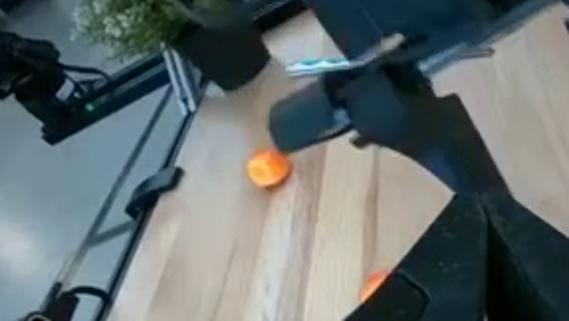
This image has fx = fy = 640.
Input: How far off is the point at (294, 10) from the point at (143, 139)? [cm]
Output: 250.1 cm
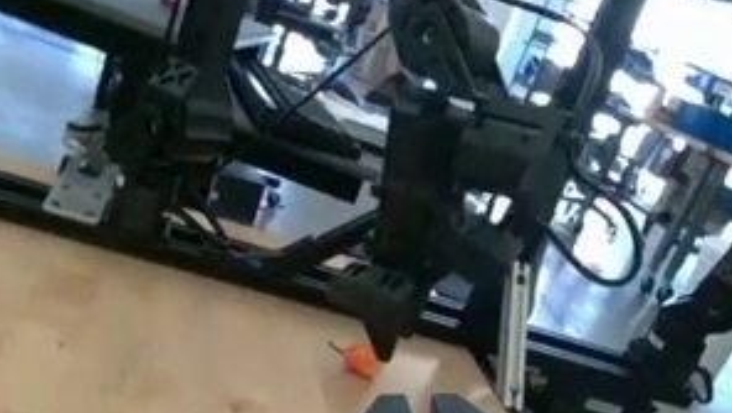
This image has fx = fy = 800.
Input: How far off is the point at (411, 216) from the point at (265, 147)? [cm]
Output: 56.6 cm
